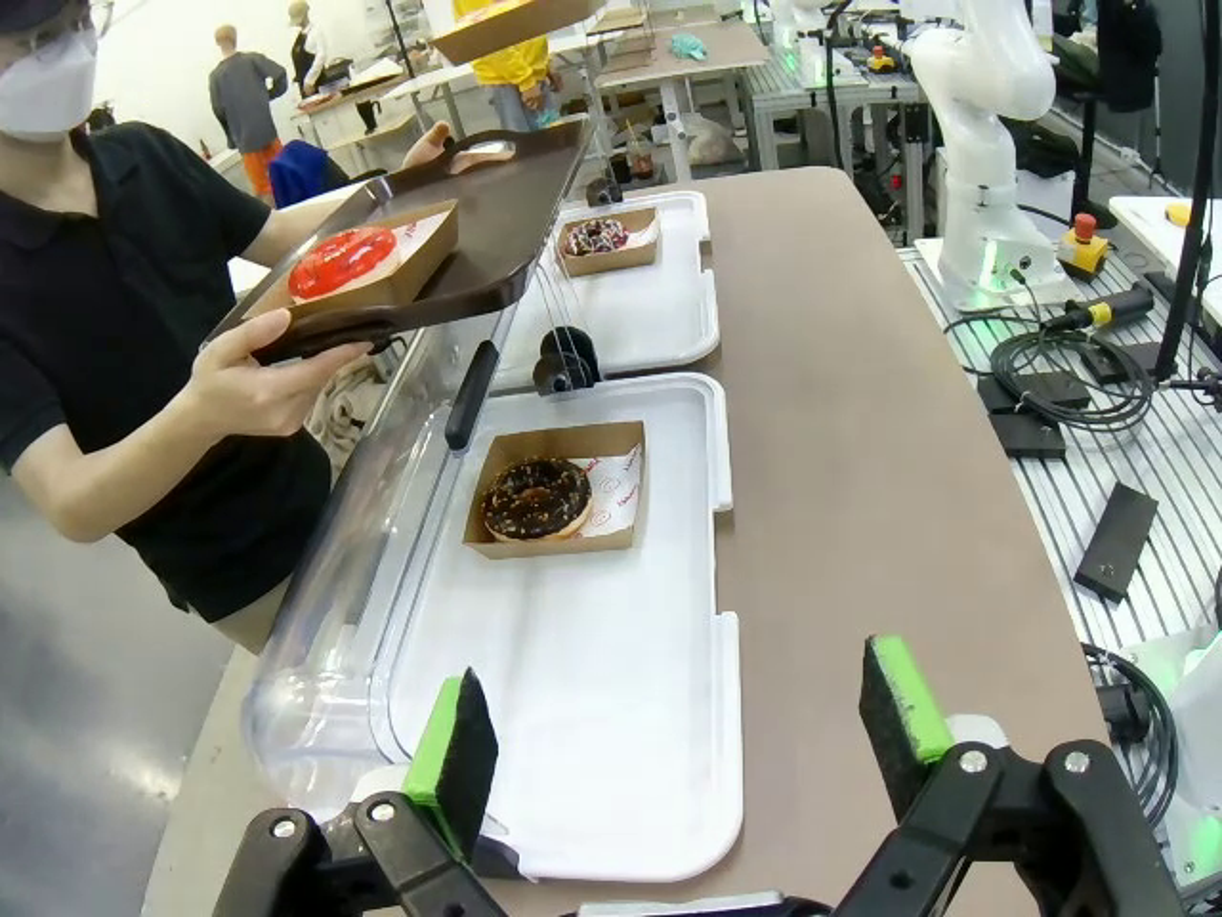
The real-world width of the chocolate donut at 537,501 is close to 92 millimetres.
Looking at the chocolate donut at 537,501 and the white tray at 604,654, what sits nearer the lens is the white tray.
